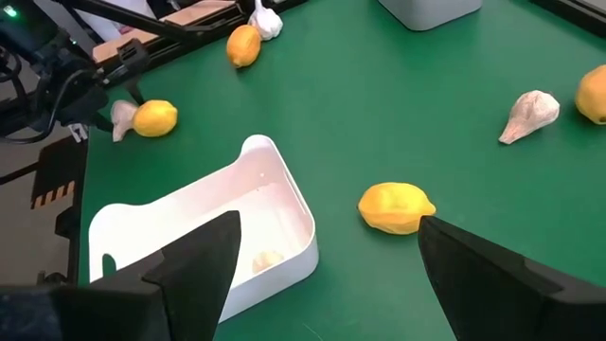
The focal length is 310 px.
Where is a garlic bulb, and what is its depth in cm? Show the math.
Pixel: (535, 110)
Endpoints: (517, 99), (533, 130)
Size in the image = sqrt((533 - 517)^2 + (130 - 99)^2) = 35 px
Actual size ≈ 3.7 cm
Distance from the camera = focal length * actual size / size in the image = 310 * 3.7 / 35 = 32.8 cm
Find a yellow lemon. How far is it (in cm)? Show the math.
Pixel: (590, 99)
Endpoints: (590, 71), (590, 119)
Size in the image = 119 - 71 = 48 px
Actual size ≈ 5.2 cm
Distance from the camera = focal length * actual size / size in the image = 310 * 5.2 / 48 = 33.6 cm
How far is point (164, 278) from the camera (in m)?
0.060
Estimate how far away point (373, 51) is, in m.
0.474
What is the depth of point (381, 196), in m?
0.292
